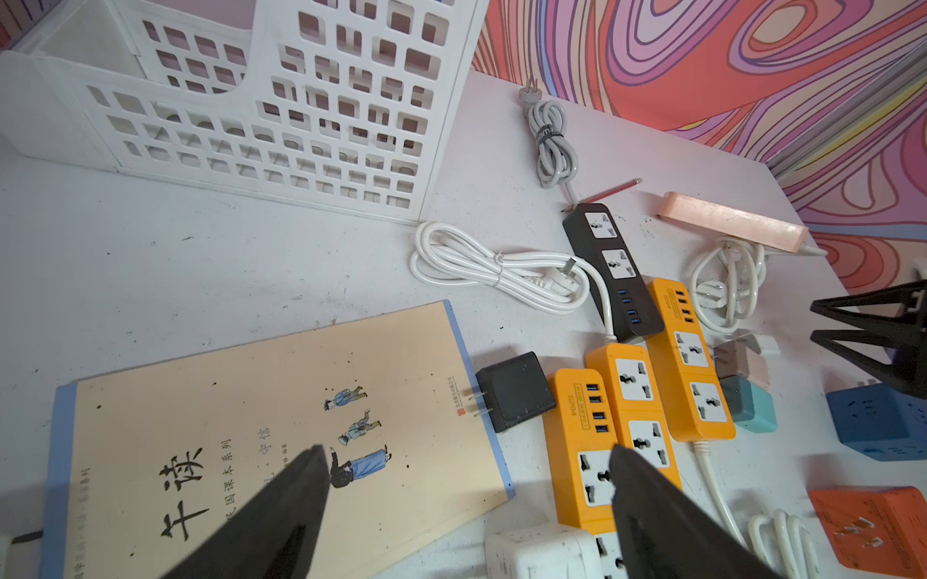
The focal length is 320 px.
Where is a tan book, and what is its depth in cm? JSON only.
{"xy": [175, 435], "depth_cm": 20.5}
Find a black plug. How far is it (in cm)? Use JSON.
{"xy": [596, 242], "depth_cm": 36.7}
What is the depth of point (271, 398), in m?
0.23
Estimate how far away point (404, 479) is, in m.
0.23
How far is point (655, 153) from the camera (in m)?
0.56
